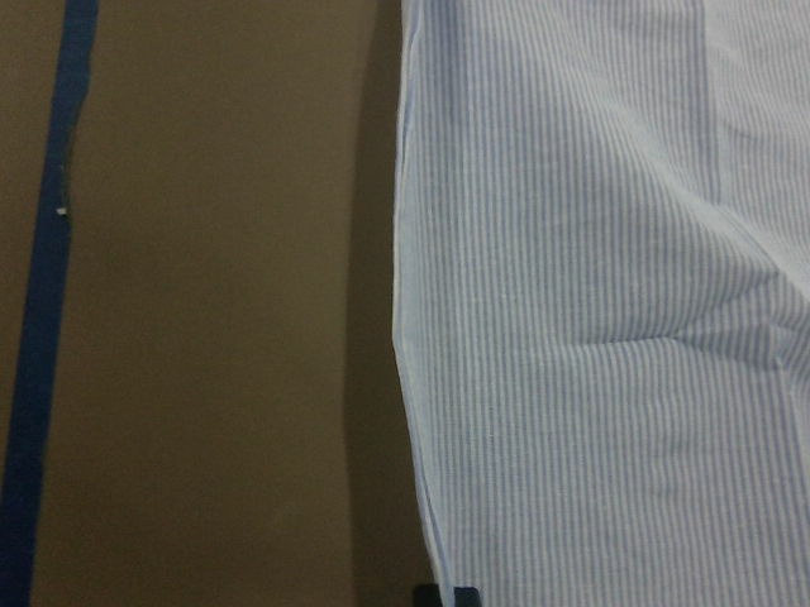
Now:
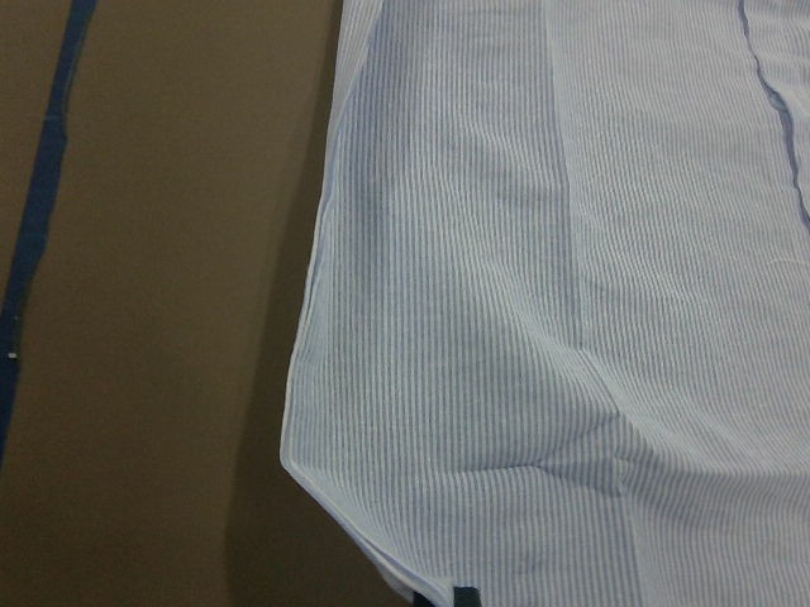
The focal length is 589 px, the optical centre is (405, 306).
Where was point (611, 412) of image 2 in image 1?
[769, 271]
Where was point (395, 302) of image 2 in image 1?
[500, 149]
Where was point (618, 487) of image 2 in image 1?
[775, 359]
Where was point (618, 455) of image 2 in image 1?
[775, 322]
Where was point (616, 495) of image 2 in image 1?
[773, 367]
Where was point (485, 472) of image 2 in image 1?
[611, 345]
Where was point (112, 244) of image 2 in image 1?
[165, 82]
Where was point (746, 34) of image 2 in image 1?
out of view
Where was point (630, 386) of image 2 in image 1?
[780, 247]
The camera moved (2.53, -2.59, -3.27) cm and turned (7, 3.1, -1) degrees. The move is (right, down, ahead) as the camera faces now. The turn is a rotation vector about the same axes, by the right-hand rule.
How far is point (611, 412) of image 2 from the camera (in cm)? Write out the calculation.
Match in image 1: (769, 271)
Lens distortion: small
With the camera's turn undone = (769, 271) rotated by (-7, -3.1, 1) degrees = (727, 349)
Parallax in x = 727 − 611 = 116 px
Pixels from centre = 727 − 405 = 322 px
Depth = (focal length × move right − pixels from centre × move ahead) ÷ parallax = (589 × 2.53 − 322 × (-3.27)) ÷ 116 = (1490.17 − (-1052.94)) ÷ 116 = 2543.11 ÷ 116 = 21.9 cm
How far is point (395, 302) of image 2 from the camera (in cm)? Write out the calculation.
Match in image 1: (500, 149)
Lens distortion: small
With the camera's turn undone = (500, 149) rotated by (-7, -3.1, 1) degrees = (468, 226)
Parallax in y = 226 − 302 = -76 px
Pixels from centre = 226 − 306 = -80 px
Depth = (focal length × move down − pixels from centre × move ahead) ÷ parallax = (589 × (-2.59) − (-80) × (-3.27)) ÷ (-76) = (-1525.51 − 261.6) ÷ (-76) = -1787.11 ÷ (-76) = 23.5 cm
